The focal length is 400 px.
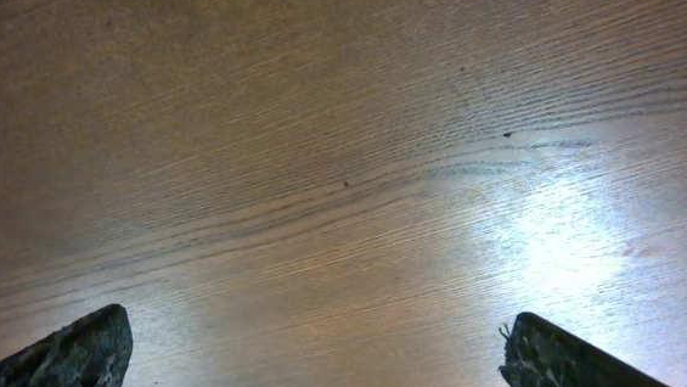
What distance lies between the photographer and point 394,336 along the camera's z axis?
0.958ft

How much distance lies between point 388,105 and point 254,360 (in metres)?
0.21

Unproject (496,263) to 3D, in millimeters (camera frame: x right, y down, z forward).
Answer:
(100, 46, 265)

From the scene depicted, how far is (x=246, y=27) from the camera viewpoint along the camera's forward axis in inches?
7.70

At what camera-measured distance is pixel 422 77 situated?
21.0cm

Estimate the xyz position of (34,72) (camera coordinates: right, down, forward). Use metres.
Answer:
(-0.167, -0.065, 0.202)

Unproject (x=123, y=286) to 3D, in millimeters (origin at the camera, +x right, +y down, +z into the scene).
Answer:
(-153, 65, 266)

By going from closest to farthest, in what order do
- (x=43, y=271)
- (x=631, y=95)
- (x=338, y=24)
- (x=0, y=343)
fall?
(x=338, y=24)
(x=631, y=95)
(x=43, y=271)
(x=0, y=343)

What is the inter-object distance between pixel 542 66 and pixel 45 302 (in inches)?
13.93

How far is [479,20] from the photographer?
19.8 centimetres

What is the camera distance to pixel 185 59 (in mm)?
202

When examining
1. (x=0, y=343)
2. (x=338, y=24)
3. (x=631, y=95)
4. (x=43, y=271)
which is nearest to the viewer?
(x=338, y=24)

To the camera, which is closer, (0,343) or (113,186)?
(113,186)

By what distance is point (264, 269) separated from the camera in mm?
262

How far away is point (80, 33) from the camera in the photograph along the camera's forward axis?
0.636 ft

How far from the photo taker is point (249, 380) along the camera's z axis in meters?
0.31

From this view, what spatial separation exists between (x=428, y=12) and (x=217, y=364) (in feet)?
0.93

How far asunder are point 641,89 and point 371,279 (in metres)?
0.19

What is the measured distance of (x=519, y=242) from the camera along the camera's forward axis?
10.16 inches

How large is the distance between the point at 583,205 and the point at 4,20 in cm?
33.9

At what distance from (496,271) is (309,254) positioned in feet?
0.41

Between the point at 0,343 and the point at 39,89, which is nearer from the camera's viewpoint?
the point at 39,89
